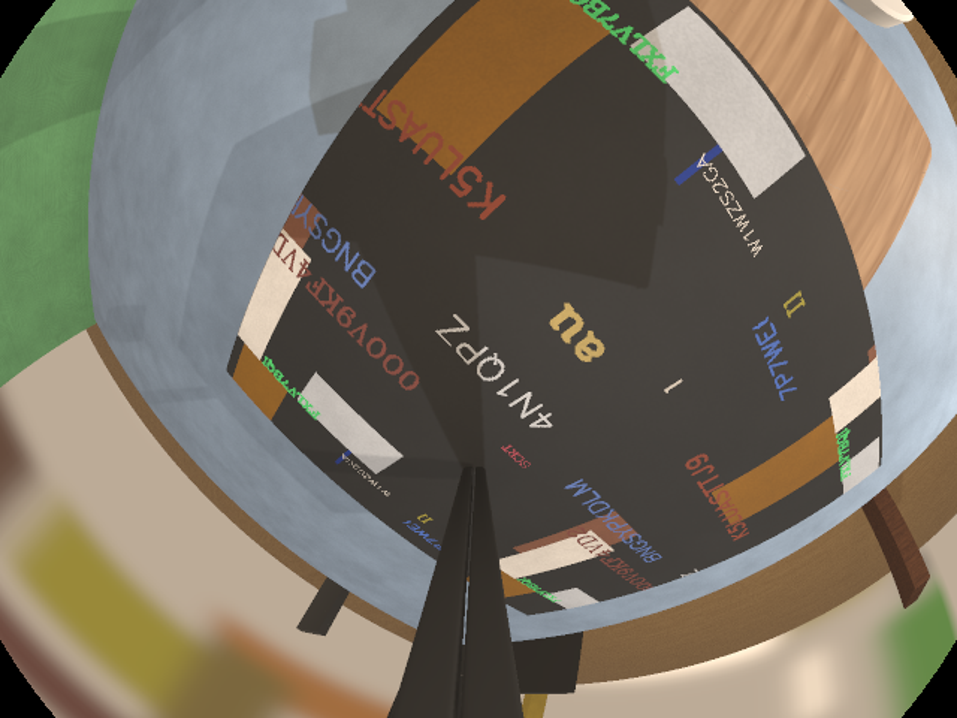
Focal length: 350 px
**Question:** Which one is closer to the fingertips here, the box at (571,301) or the surface at (251,385)?
**Answer:** the box

**Question:** how far forward must the claw go to be level with the surface at (234,115)
[millimetres]
**Answer:** 100 millimetres

**Question:** how far left right up down to get on the surface at (323,395)
[millimetres]
**Answer:** 47 millimetres to the left / 19 millimetres up

**Question:** Would you say the surface at (234,115) is left or right of the gripper?
**Answer:** left

**Question:** From the wrist camera's point of view, how high or low is the surface at (234,115) relative to the gripper's aim, in millimetres?
**Answer:** 163 millimetres up

